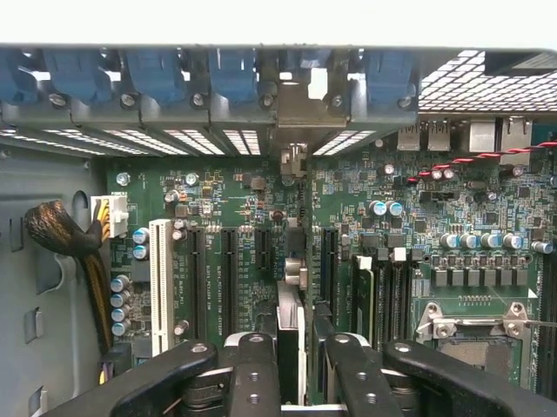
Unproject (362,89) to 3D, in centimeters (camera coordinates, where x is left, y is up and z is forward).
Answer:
(-2.5, 3.6, 9.9)

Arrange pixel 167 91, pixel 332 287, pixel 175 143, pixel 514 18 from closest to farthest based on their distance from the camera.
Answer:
pixel 514 18 < pixel 167 91 < pixel 175 143 < pixel 332 287

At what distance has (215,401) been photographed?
0.314 ft

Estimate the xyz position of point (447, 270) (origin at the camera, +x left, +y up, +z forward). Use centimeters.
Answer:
(-10.7, -3.7, 21.5)

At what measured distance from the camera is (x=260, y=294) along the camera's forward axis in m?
0.215

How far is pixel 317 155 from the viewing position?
0.648 feet

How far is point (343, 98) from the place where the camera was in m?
0.101

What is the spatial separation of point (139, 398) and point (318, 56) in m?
0.096

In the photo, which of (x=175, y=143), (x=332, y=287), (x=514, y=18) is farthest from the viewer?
(x=332, y=287)

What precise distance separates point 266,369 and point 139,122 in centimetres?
8.0

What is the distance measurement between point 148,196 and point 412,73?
16.6cm

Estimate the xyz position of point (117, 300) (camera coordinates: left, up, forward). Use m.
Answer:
(0.096, -0.053, 0.204)

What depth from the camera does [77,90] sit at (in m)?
0.090

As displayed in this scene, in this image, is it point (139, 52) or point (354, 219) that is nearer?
point (139, 52)

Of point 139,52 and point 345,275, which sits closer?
point 139,52

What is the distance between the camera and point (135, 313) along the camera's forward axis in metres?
0.212

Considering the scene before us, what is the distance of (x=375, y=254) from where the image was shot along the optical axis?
0.658 feet

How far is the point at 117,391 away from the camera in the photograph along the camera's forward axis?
0.080m

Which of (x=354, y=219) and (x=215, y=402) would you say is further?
(x=354, y=219)

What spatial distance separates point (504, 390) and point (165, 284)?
16.9 cm

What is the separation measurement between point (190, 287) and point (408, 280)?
0.135 metres

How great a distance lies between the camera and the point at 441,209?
0.214 metres

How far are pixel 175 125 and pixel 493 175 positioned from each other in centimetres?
19.8
